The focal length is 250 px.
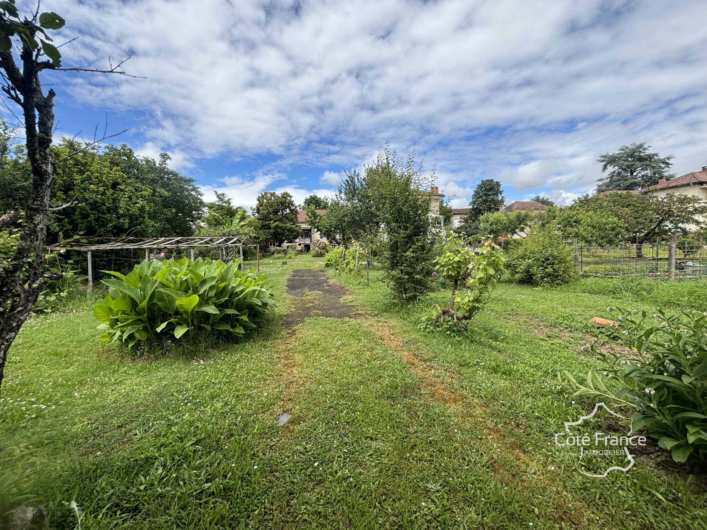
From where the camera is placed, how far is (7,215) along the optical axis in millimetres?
1813

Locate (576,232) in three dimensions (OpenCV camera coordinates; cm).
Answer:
(1427, -211, 1612)

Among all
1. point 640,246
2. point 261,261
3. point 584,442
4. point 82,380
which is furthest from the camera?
point 261,261

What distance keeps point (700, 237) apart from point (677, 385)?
20.2m

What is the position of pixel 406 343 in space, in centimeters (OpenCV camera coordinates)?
(97, 142, 457)

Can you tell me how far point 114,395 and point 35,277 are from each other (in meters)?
2.11

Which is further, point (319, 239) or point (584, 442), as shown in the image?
point (319, 239)

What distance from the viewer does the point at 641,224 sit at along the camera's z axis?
583 inches

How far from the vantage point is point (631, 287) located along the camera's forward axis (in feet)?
26.8

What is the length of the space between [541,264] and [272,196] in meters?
29.0

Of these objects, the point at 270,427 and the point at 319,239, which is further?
the point at 319,239

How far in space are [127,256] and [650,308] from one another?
18733 millimetres

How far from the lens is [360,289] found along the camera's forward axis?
393 inches

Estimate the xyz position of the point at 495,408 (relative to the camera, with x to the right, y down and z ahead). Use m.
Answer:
(1.52, 1.53, 2.70)

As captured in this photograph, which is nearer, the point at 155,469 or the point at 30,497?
the point at 30,497

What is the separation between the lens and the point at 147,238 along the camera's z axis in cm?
1167

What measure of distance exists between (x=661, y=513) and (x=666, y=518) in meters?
0.03

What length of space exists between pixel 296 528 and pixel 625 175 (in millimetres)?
50379

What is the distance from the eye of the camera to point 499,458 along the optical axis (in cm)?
208

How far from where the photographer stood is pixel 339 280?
41.6 ft

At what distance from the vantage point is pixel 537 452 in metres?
2.13

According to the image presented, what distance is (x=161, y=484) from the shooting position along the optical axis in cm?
180

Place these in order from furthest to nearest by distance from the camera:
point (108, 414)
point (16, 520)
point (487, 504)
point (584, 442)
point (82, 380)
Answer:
point (82, 380)
point (108, 414)
point (584, 442)
point (487, 504)
point (16, 520)
